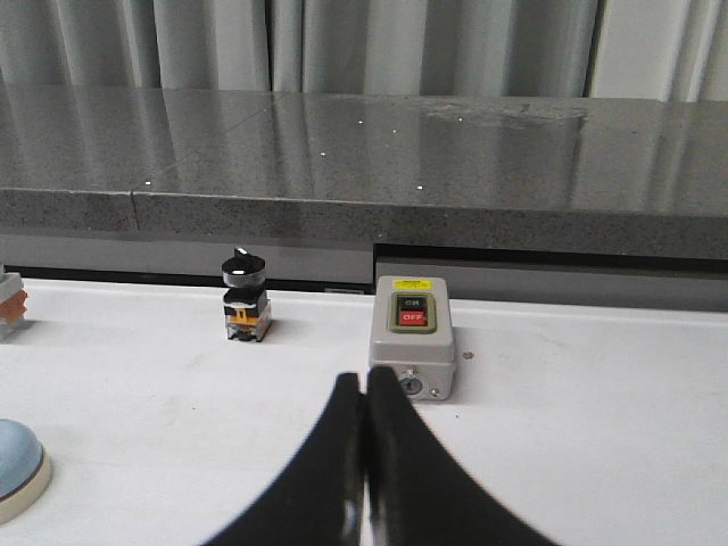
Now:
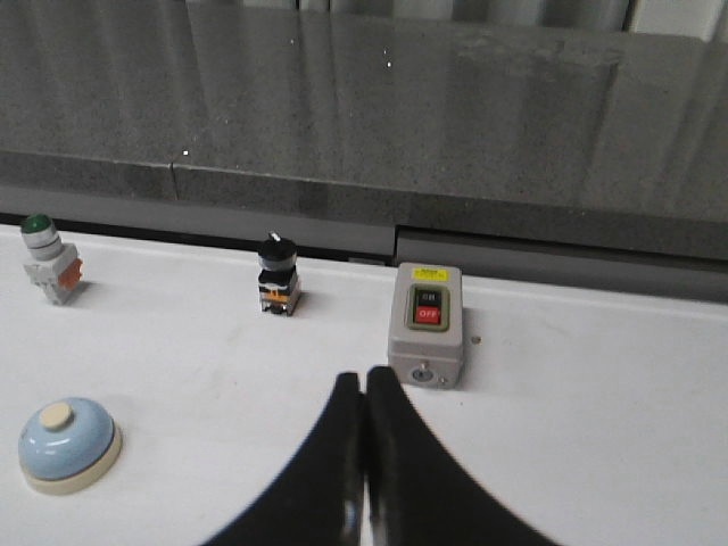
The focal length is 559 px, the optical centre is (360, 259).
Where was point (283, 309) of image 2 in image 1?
[252, 336]
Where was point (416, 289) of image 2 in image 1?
[398, 296]
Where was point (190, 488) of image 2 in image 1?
[130, 522]
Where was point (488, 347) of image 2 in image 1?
[483, 361]
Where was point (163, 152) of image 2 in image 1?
[124, 184]
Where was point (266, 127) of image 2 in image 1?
[235, 164]
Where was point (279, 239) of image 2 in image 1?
[246, 253]
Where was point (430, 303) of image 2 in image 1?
[414, 308]
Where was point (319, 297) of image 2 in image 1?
[292, 324]
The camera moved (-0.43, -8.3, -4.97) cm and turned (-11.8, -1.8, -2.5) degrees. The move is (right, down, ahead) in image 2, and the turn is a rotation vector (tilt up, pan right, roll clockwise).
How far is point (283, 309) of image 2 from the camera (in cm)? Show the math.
Same point in image 1: (252, 336)
Lens distortion: small
Corrected for the turn = (252, 336) rotated by (11.8, 1.8, 2.5) degrees = (270, 216)
Disparity in y = 216 - 309 = -93 px
Pixels from centre = 216 - 259 = -43 px
Depth = (focal length * move down - pixels from centre * move ahead) / disparity = (559 * (-8.3) - (-43) * (-4.97)) / (-93) = (-4639.7 - 213.71) / (-93) = -4853.41 / (-93) = 52.2 cm
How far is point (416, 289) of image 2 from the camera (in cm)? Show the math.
Same point in image 1: (398, 296)
Lens distortion: small
Corrected for the turn = (398, 296) rotated by (11.8, 1.8, 2.5) degrees = (417, 182)
Disparity in y = 182 - 289 = -107 px
Pixels from centre = 182 - 259 = -77 px
Depth = (focal length * move down - pixels from centre * move ahead) / disparity = (559 * (-8.3) - (-77) * (-4.97)) / (-107) = (-4639.7 - 382.69) / (-107) = -5022.39 / (-107) = 46.9 cm
